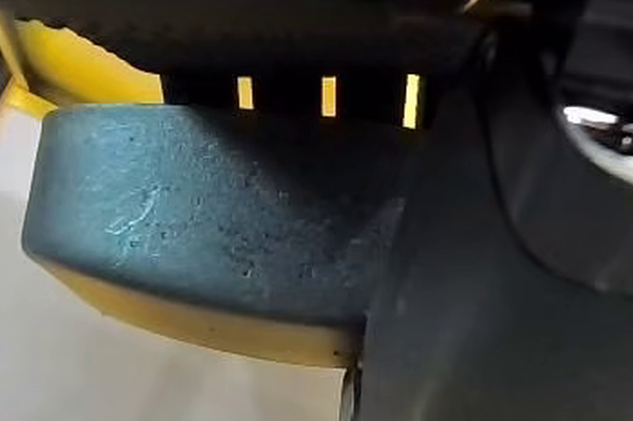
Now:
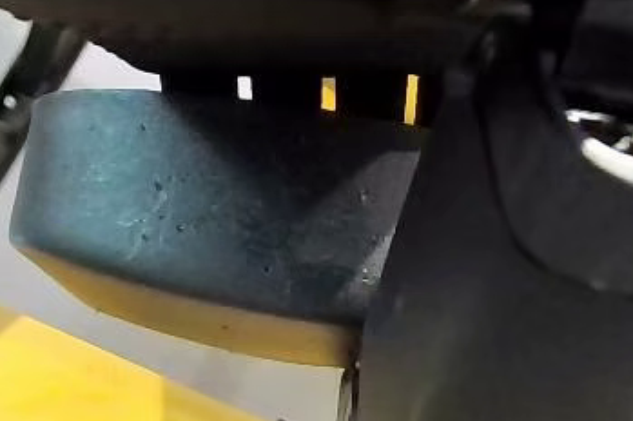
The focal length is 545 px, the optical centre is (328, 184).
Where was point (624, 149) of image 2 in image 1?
on the gripper
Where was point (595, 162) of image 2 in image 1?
on the gripper
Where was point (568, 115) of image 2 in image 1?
on the gripper
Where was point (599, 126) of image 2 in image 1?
on the gripper
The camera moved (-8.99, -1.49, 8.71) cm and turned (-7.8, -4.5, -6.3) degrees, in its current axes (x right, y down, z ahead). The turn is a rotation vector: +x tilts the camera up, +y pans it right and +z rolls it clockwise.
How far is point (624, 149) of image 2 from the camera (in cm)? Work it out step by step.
Same point in image 1: it moves with the camera, so can't triangulate
Estimated depth ≈ 5.5 cm
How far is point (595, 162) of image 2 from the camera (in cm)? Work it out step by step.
Same point in image 1: it moves with the camera, so can't triangulate
Estimated depth ≈ 5.2 cm
